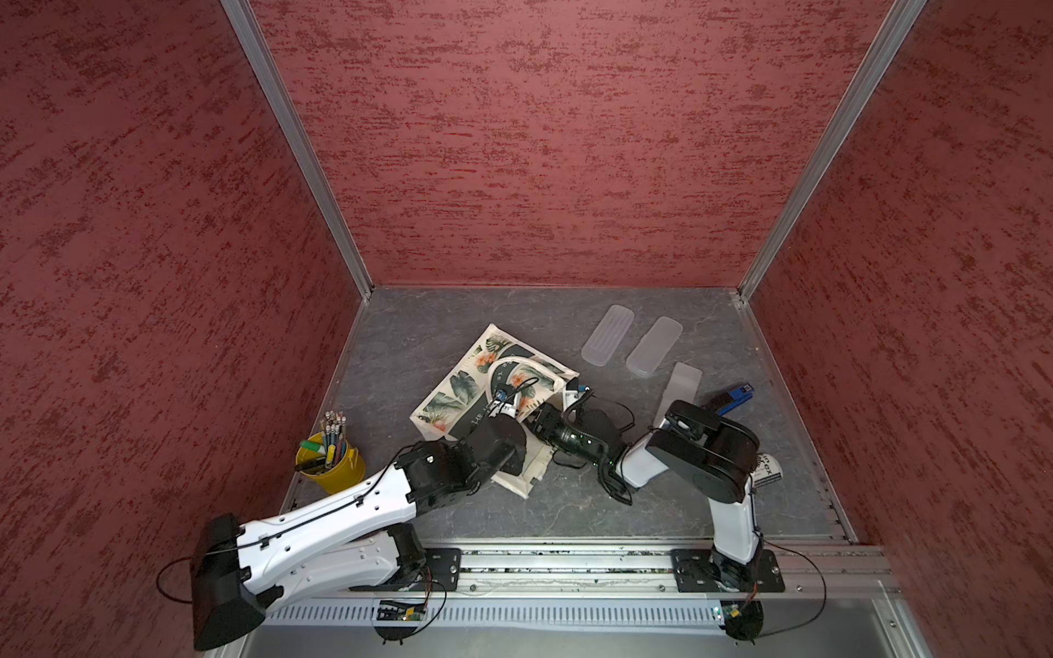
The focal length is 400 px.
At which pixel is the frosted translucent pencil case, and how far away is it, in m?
(649, 353), 1.076 m
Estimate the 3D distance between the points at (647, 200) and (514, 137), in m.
0.374
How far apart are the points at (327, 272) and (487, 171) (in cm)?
50.4
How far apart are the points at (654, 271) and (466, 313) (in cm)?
58.4
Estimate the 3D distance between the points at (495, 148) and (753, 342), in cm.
88.2
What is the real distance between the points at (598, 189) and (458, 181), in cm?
34.9
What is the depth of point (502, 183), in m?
0.985
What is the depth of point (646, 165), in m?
0.946
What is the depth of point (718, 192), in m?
1.008
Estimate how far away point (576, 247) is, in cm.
114.1
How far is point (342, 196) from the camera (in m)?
1.020
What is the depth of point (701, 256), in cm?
117.3
